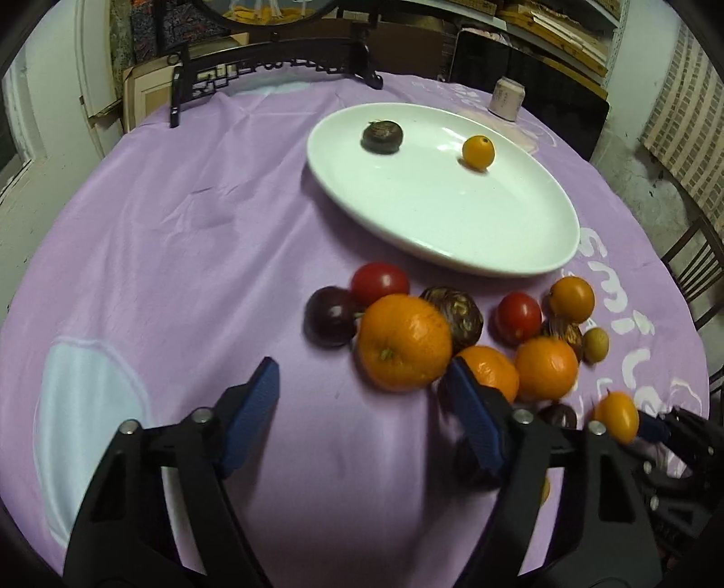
Along the camera's viewing axis, the mandarin @ <404, 342> is 0.110 m out.
Measured from the camera, point <527, 355> is 0.118 m away.
Along the optical axis, point <482, 230> is offset behind point <386, 454> by 0.090 m.
Looking through the camera, point <235, 452> is about 0.064 m away.
